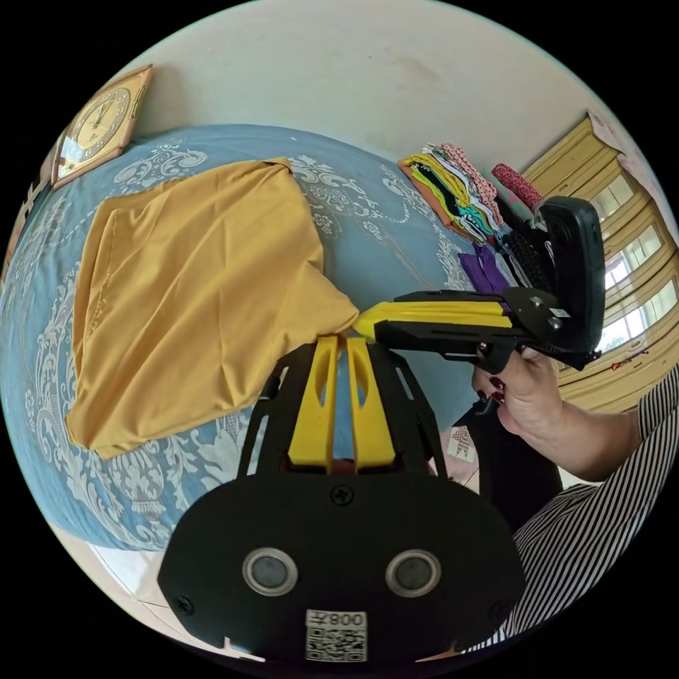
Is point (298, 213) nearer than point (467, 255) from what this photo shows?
Yes

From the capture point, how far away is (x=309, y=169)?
0.59 m

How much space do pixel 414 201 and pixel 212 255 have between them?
1067 millimetres

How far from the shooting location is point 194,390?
0.24 meters

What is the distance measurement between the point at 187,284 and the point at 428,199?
4.342ft

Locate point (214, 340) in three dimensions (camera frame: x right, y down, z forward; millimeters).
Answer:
(-198, -8, 277)

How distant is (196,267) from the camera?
291 millimetres

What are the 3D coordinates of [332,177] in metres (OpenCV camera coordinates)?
(-0.036, -0.669, 0.630)

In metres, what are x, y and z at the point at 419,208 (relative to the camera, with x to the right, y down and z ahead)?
(0.417, -0.734, 0.872)

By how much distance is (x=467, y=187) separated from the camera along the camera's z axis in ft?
2.39

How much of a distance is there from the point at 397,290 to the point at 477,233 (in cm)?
105.9

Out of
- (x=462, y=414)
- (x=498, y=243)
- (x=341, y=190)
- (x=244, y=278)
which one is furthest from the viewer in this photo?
(x=498, y=243)

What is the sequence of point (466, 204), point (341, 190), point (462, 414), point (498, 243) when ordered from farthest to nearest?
point (498, 243), point (466, 204), point (341, 190), point (462, 414)

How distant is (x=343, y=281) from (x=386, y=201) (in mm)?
604

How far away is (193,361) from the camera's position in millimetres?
252

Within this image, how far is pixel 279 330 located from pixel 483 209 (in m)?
1.26

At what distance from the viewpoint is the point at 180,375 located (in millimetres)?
237

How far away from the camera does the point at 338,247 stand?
1.600ft

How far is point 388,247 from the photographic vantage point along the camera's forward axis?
0.59m

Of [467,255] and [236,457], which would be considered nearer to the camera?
[236,457]

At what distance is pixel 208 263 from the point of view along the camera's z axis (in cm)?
30.5

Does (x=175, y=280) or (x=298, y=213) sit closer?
(x=175, y=280)

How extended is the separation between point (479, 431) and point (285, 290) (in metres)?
0.83
